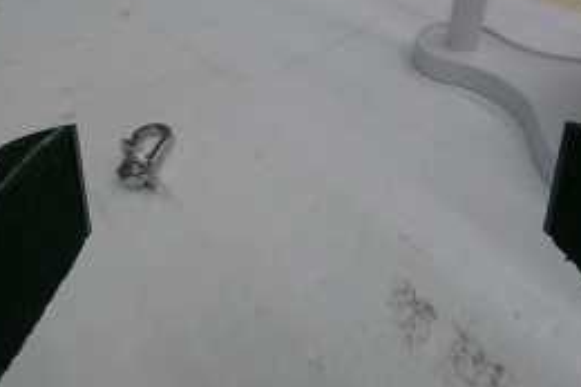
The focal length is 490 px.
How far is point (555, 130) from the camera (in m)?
0.242
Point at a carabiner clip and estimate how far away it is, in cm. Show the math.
Location: (137, 171)
Edge pixels: (124, 152), (162, 157)
Span in the image = √((162 - 124)² + (157 - 152)²) = 38 px
True span ≈ 2.0 cm
Depth = focal length · true span / span in the image = 490 · 2.0 / 38 = 25.8 cm
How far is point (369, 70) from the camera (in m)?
0.318
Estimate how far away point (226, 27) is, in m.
0.380
